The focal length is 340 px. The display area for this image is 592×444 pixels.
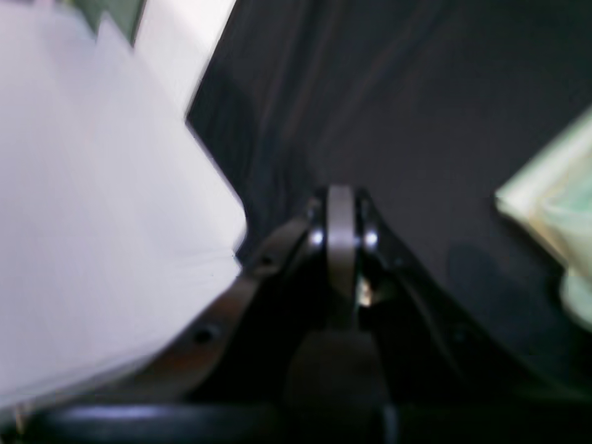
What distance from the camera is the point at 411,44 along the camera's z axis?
23.9cm

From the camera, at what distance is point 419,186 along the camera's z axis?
0.791 feet

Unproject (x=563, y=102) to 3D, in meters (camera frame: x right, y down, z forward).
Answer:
(0.148, -0.067, 0.168)

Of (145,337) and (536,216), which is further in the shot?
(145,337)

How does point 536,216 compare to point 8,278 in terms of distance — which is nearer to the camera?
point 536,216

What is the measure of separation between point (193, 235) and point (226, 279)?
0.06m

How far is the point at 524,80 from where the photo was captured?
0.597 ft

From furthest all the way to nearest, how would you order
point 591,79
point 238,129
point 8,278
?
1. point 238,129
2. point 8,278
3. point 591,79

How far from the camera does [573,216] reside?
0.16m

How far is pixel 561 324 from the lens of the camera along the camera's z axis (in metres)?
0.18

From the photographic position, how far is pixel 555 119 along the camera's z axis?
0.17 m

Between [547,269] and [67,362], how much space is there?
335 mm

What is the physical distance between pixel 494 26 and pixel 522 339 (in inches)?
7.70

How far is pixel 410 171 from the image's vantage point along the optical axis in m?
0.25

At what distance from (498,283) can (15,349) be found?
0.34 meters

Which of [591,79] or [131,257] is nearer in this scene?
[591,79]

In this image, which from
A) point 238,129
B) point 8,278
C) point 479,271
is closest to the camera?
point 479,271

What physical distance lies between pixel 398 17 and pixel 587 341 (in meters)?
0.25

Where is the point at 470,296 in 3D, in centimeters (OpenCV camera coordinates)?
(12.0, 5.2, 21.8)

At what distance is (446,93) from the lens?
8.66 inches

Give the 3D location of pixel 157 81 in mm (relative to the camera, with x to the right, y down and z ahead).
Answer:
(-205, -212, 534)

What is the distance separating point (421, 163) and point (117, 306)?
0.28 metres

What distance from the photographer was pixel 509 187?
19.3 centimetres
